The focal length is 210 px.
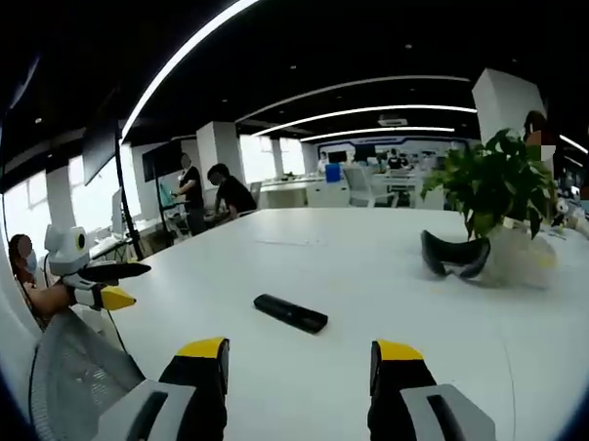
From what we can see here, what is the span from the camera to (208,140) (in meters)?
3.562

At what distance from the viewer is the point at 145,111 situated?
7.561 feet

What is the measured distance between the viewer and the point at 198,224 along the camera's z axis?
2372 mm

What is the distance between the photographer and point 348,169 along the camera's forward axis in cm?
214.3

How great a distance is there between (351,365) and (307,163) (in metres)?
5.630

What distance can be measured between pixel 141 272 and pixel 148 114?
361.7 cm

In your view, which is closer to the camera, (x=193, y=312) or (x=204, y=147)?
(x=193, y=312)

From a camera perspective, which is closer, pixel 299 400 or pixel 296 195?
pixel 299 400

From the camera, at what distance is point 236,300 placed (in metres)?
0.395

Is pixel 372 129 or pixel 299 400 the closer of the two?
pixel 299 400

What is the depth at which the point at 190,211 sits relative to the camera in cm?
231.0

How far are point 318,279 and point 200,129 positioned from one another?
425.4 centimetres

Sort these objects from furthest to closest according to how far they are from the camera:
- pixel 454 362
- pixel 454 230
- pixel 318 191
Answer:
pixel 318 191 → pixel 454 230 → pixel 454 362

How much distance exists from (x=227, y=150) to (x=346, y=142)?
335.4cm

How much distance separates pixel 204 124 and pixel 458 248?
4.508 metres

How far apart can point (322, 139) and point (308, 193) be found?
3.378m

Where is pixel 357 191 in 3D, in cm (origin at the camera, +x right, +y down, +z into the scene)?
(70.0, -32.8, 219.8)

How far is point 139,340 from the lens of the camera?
0.866 ft

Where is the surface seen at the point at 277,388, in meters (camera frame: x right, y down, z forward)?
(-0.021, 0.202, 0.186)

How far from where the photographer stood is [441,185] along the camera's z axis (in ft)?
1.448

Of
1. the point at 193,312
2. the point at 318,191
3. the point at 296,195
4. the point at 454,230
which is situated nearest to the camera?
the point at 193,312

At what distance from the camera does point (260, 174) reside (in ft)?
16.963

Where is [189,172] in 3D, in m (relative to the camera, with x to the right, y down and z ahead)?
(-1.406, -0.675, 2.455)
